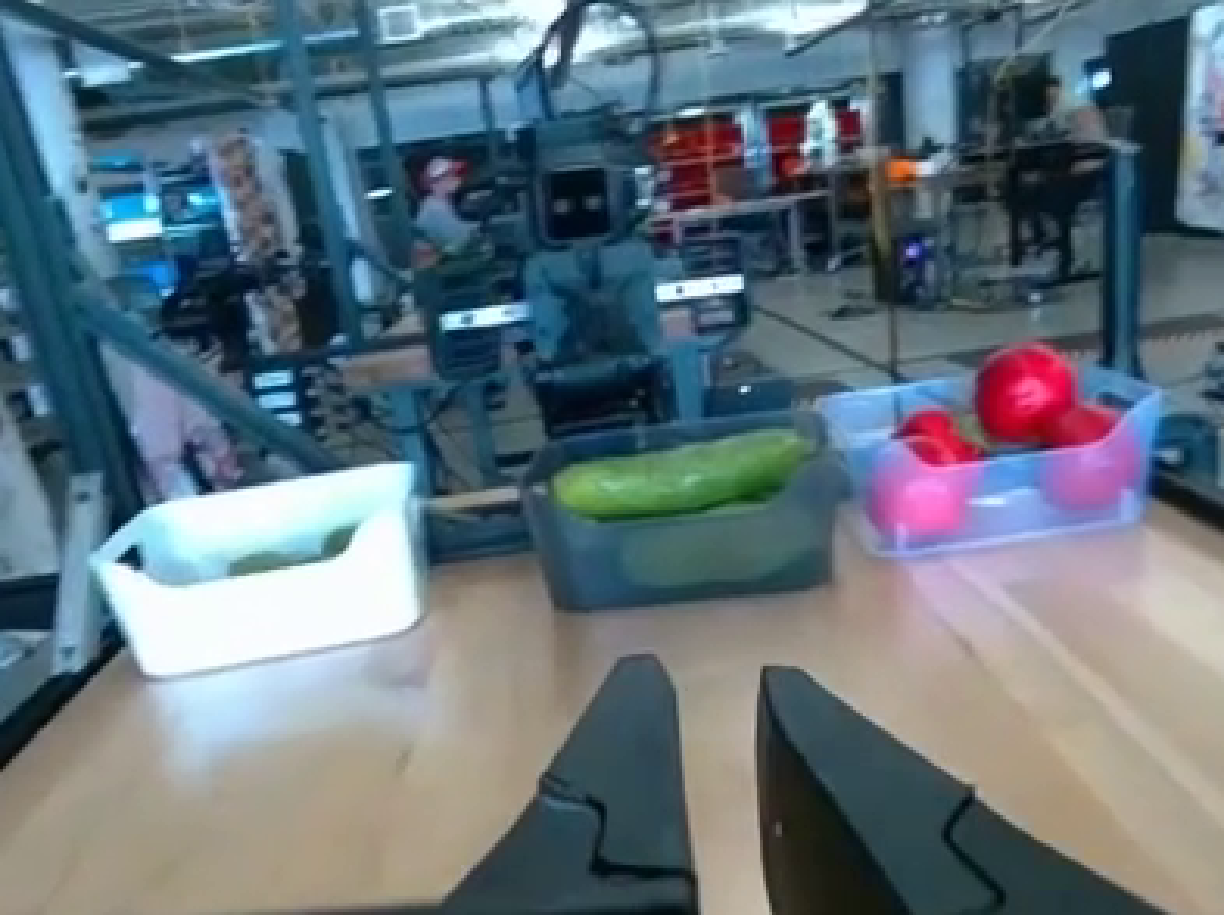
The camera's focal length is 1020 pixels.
width (the red tomato at x=1026, y=384) (cm):
6.9
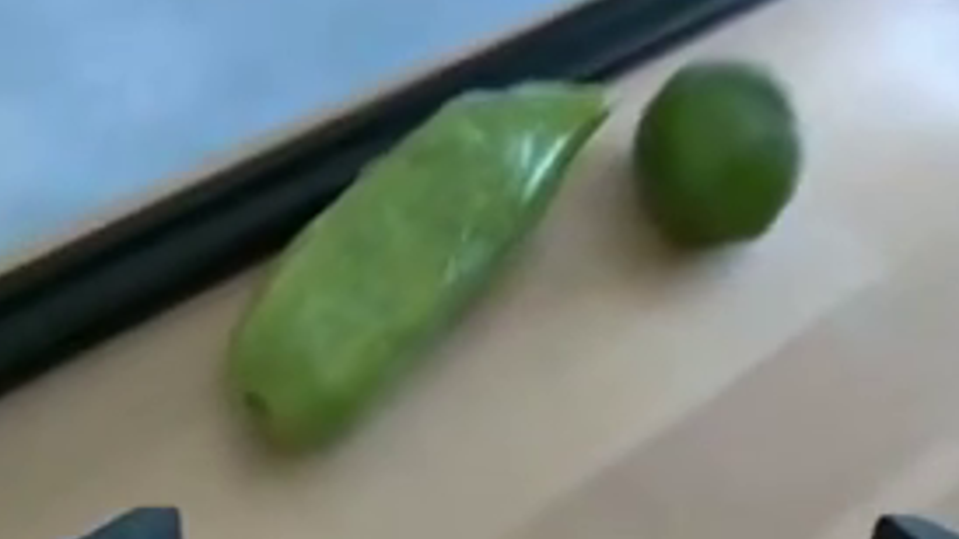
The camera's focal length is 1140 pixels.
width (the lime at x=715, y=138) (cm):
4.6
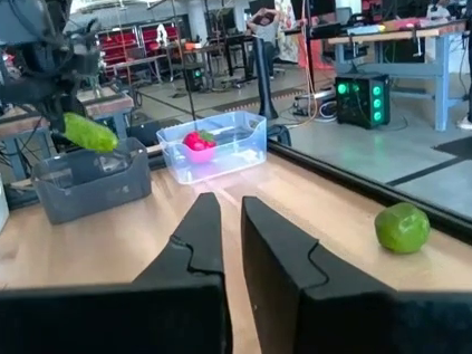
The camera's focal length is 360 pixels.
width (the cucumber at x=88, y=135) (cm):
4.5
